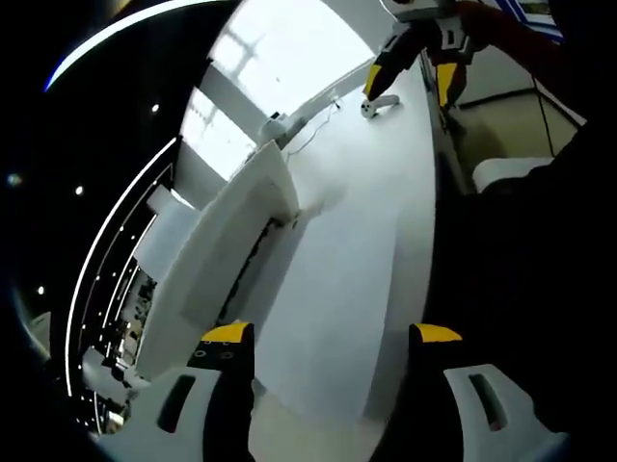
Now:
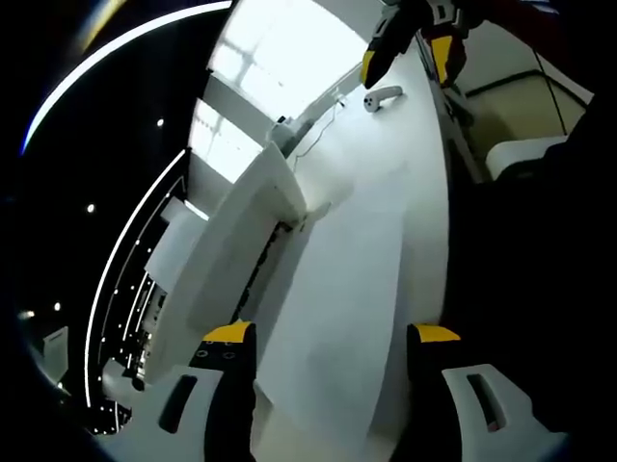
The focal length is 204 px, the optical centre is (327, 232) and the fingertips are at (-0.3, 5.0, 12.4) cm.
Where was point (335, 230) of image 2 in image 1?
[330, 230]
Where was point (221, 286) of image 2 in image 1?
[213, 278]
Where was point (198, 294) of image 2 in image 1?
[191, 287]
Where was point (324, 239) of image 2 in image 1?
[318, 238]
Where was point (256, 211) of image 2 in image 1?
[252, 206]
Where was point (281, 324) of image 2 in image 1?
[275, 315]
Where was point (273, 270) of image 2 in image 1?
[264, 264]
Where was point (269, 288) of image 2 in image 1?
[260, 281]
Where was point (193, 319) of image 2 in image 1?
[184, 311]
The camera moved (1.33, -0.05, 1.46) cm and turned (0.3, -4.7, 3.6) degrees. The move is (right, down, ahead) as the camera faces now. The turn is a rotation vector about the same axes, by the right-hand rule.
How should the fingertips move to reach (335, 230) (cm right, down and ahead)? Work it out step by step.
Match in image 1: (330, 230)
Lens distortion: small
Without the rotation = (330, 230) rotated by (-0.3, 4.7, -3.6) degrees = (347, 230)
Parallax in x = 347 - 335 = 12 px
Pixels from centre = 347 - 327 = 20 px
Depth = (focal length * move right - pixels from centre * move ahead) / parallax = (204 * 1.33 - 20 * 1.46) / 12 = (271.32 - 29.2) / 12 = 242.12 / 12 = 20.2 cm
Right of the camera = (x - centre x) * depth / focal length = (335 - 327) * 20.2 / 204 = 0.8 cm
Down from the camera = (y - centre y) * depth / focal length = (230 - 232) * 20.2 / 204 = -0.2 cm
Offset = (right, down, depth) - fingertips = (0.8, -0.2, 20.2) - (-0.3, 5.0, 12.4) = (1.1, -5.2, 7.8) cm
Between the fingers? no
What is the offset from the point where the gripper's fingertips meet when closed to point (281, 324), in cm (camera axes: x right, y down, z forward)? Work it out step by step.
Match in image 1: (275, 315)
Lens distortion: small
Without the rotation = (275, 315) rotated by (-0.3, 4.7, -3.6) degrees = (298, 317)
Parallax in x = 298 - 281 = 17 px
Pixels from centre = 298 - 327 = -29 px
Depth = (focal length * move right - pixels from centre * move ahead) / parallax = (204 * 1.33 - (-29) * 1.46) / 17 = (271.32 - (-42.34)) / 17 = 313.66 / 17 = 18.5 cm
Right of the camera ≈ -4.6 cm
Down from the camera ≈ 9.2 cm
Offset = (right, down, depth) - fingertips = (-4.6, 9.2, 18.5) - (-0.3, 5.0, 12.4) = (-4.3, 4.2, 6.1) cm
Between the fingers? no
